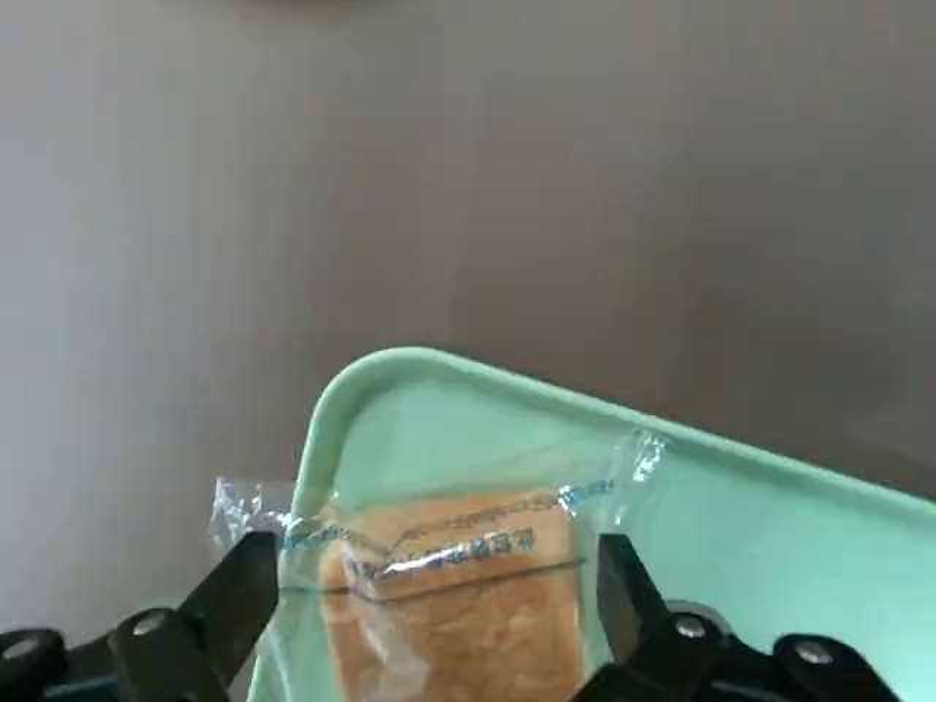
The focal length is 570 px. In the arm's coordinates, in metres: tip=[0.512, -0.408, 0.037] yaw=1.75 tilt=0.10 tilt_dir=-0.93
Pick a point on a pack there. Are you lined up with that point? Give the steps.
Pack there: at (446, 587)
Where the gripper would land: (454, 499)
Offset right in the picture ≈ -0.001 m
Offset up in the picture ≈ -0.023 m
Picture right, in the arm's axes = (cos(yaw), sin(yaw)) = (cos(1.75), sin(1.75)) = (-0.178, 0.984)
Picture up, in the arm's axes = (-sin(yaw), cos(yaw)) = (-0.984, -0.178)
Move = offset right × picture right + offset up × picture up = -0.001 × (-0.178, 0.984) + (-0.023) × (-0.984, -0.178) = (0.023, 0.003) m
New position = tip + move = (0.512, -0.408) + (0.023, 0.003) = (0.535, -0.405) m
Distance to move = √(0.023² + 0.003²) = 0.023 m
Lined up (within 0.02 m)? 0.023 ≥ 0.02, so no
